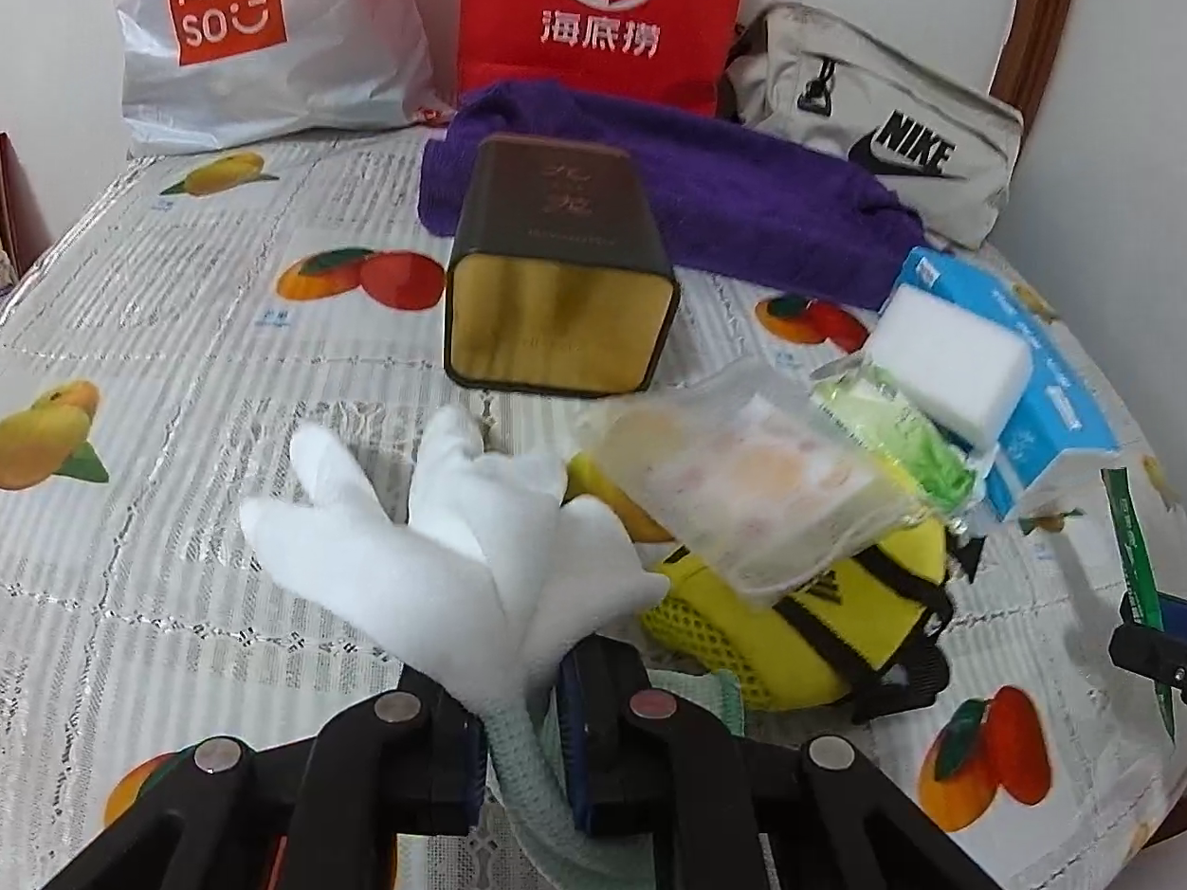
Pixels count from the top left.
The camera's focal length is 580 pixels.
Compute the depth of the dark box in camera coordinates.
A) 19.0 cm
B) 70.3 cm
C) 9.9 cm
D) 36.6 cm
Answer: A
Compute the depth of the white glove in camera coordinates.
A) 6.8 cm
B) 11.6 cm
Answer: B
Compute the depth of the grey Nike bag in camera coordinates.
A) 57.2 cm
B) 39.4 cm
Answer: B
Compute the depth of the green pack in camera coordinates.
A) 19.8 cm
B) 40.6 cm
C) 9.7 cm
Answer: A
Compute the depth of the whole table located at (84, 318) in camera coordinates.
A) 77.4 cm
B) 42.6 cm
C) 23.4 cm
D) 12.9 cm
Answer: C
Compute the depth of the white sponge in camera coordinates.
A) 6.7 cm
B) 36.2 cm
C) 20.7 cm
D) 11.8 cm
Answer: C
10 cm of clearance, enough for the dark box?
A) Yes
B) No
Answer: A
